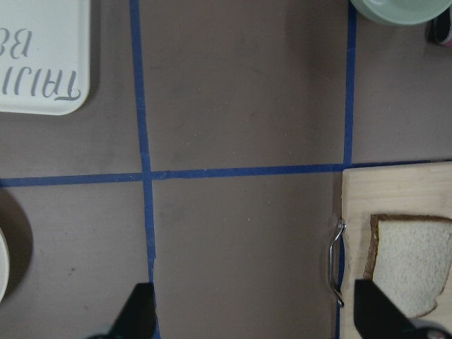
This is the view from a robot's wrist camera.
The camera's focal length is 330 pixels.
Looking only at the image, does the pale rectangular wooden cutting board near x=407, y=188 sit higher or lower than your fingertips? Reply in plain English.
The pale rectangular wooden cutting board near x=407, y=188 is higher in the image.
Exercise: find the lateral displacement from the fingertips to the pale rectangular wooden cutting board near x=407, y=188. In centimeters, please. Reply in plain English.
Probably 20.0 centimeters to the right.
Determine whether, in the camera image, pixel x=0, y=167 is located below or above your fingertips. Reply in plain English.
In the camera image, pixel x=0, y=167 is above the fingertips.
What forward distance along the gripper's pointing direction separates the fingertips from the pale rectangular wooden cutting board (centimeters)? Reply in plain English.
About 23.1 centimeters along the axis.
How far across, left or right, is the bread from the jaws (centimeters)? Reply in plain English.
I'd say 20.5 centimeters to the right.
